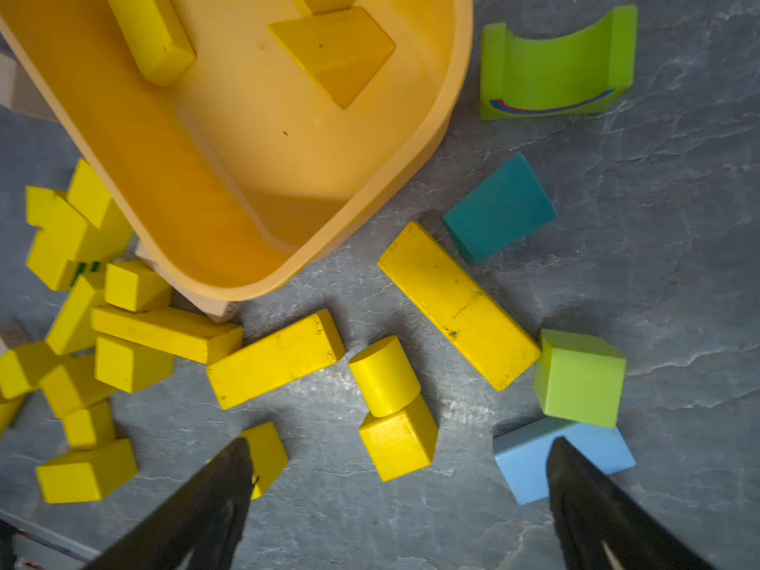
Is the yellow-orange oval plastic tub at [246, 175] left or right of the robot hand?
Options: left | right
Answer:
left
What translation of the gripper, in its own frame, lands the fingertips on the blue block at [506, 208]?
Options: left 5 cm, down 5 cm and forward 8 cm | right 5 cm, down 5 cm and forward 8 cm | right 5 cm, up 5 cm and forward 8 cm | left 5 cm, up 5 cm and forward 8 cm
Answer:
right 5 cm, up 5 cm and forward 8 cm
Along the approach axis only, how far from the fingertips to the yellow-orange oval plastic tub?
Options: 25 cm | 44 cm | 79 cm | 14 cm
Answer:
14 cm
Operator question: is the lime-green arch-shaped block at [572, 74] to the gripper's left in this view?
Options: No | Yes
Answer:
No
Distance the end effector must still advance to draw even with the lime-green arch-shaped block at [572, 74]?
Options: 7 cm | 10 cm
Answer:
10 cm
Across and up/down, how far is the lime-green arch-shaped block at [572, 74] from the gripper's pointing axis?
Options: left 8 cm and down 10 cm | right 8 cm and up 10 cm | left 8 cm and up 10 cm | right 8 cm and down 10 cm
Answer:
right 8 cm and up 10 cm
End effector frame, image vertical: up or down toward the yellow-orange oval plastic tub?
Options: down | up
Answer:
up
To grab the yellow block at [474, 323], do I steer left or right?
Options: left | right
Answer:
right
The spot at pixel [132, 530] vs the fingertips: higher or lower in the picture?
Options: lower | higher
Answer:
lower
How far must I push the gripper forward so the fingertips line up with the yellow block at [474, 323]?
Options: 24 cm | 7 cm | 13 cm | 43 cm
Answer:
7 cm
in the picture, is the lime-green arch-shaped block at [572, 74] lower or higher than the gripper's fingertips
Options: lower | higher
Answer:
higher
